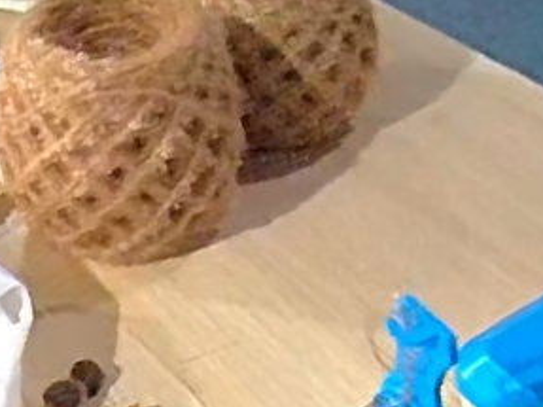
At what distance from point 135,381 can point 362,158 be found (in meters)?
0.261

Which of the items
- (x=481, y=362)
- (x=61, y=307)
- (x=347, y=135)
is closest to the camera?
(x=481, y=362)

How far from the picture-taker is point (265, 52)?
0.707 m

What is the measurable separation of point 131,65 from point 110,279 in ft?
0.486

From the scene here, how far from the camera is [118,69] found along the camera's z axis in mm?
605

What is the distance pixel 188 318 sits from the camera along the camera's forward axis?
0.643m

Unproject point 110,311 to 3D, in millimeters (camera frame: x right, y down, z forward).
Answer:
(-97, 65, 651)

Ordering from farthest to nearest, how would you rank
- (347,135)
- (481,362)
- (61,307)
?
(347,135)
(61,307)
(481,362)

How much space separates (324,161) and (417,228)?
0.306 ft

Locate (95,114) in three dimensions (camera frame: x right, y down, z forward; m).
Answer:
(-0.099, -0.050, 0.604)

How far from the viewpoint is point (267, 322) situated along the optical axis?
638mm

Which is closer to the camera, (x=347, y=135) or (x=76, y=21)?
(x=76, y=21)

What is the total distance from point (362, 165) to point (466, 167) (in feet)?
0.238

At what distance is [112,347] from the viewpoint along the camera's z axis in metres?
0.623

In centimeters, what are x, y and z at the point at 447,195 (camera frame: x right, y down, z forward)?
(11.9, -0.5, 74.1)

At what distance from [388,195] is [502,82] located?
0.518 feet

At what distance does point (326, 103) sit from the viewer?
736 mm

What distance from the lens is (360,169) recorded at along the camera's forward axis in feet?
2.525

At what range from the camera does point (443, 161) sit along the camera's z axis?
0.772 meters

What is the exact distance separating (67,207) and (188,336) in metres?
0.105

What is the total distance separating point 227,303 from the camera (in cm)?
65.4

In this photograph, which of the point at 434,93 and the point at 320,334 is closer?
the point at 320,334

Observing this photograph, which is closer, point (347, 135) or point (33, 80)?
point (33, 80)
